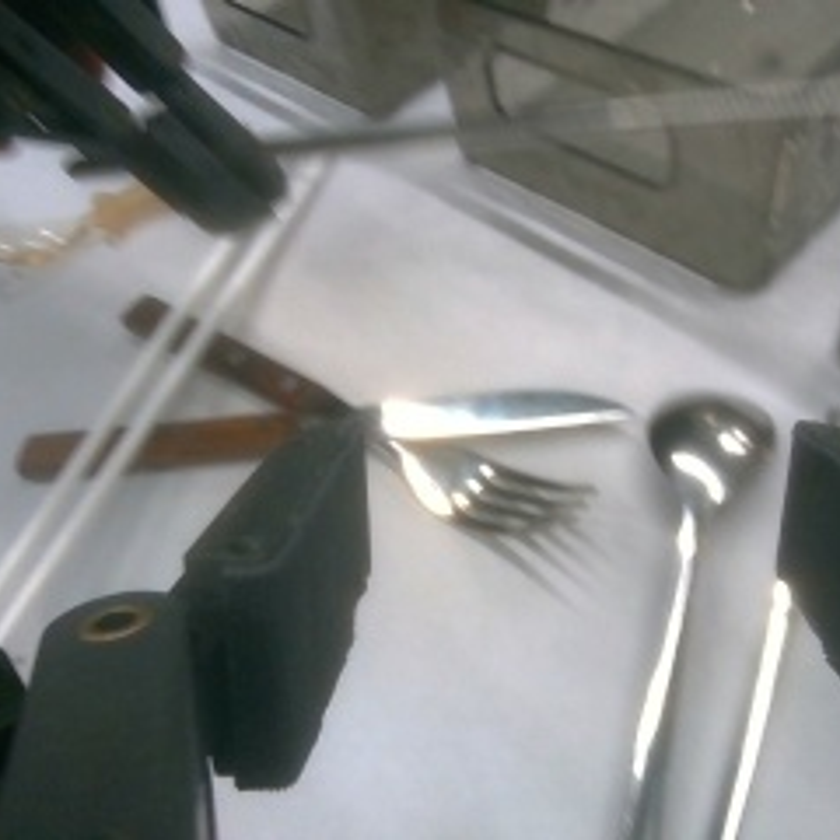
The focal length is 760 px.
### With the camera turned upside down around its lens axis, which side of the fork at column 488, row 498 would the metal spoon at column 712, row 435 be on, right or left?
left

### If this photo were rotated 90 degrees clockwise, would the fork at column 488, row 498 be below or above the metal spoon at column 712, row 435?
above

